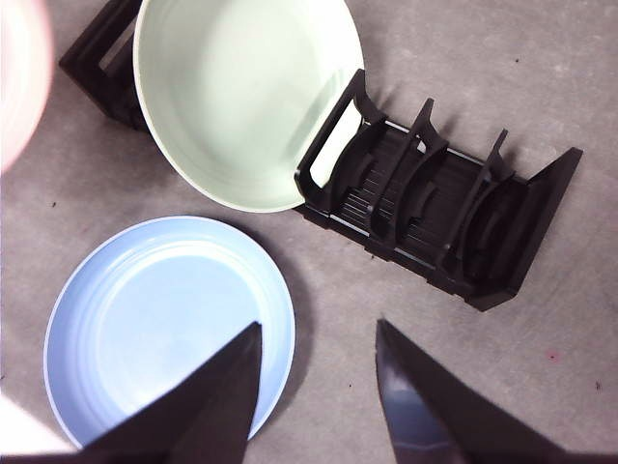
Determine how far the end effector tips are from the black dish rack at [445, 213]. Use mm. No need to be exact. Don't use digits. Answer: two hundred seventy-eight millimetres
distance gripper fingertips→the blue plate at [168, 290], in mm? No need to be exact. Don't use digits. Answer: two hundred eighty-three millimetres
